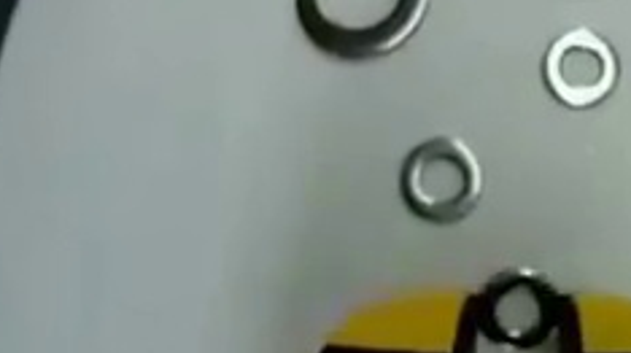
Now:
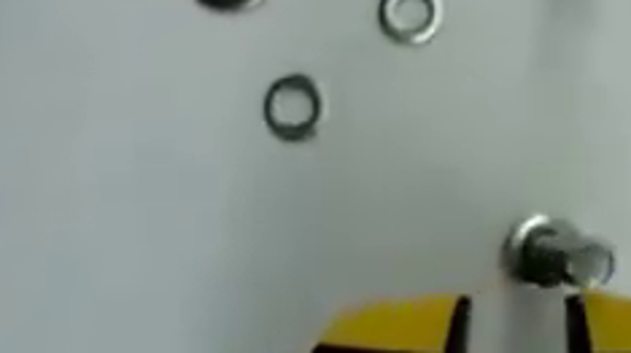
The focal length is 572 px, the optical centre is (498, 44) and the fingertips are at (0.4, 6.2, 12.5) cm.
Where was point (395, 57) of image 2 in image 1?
[563, 120]
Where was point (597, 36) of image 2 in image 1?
out of view
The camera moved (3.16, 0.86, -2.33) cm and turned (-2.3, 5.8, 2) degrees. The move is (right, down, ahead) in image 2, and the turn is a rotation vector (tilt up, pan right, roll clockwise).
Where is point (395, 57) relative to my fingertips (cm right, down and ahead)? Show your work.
In image 1: (563, 120)
Lens distortion: small
Without the rotation = (563, 120) rotated by (2.3, -5.8, -2) degrees = (507, 95)
Shift in x = 507 - 395 = 112 px
Pixels from centre = 507 - 498 = 9 px
Depth = (focal length * move right - pixels from centre * move ahead) / shift = (572 * 3.16 - 9 * (-2.33)) / 112 = (1807.52 - (-20.97)) / 112 = 1828.49 / 112 = 16.3 cm
Right of the camera = (x - centre x) * depth / focal length = (395 - 498) * 16.3 / 572 = -2.9 cm
Down from the camera = (y - centre y) * depth / focal length = (57 - 44) * 16.3 / 572 = 0.4 cm
Offset = (right, down, depth) - fingertips = (-2.9, 0.4, 16.3) - (0.4, 6.2, 12.5) = (-3.3, -5.8, 3.8) cm
Between the fingers? no
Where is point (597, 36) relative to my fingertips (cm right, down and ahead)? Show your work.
In image 1: out of view, so can't triangulate
Estimated depth ~ 16.8 cm
Right of the camera = (x - centre x) * depth / focal length = (597 - 498) * 16.8 / 572 = 2.9 cm
Down from the camera = (y - centre y) * depth / focal length = (36 - 44) * 16.8 / 572 = -0.2 cm
Offset = (right, down, depth) - fingertips = (2.9, -0.2, 16.8) - (0.4, 6.2, 12.5) = (2.5, -6.4, 4.3) cm
Between the fingers? no
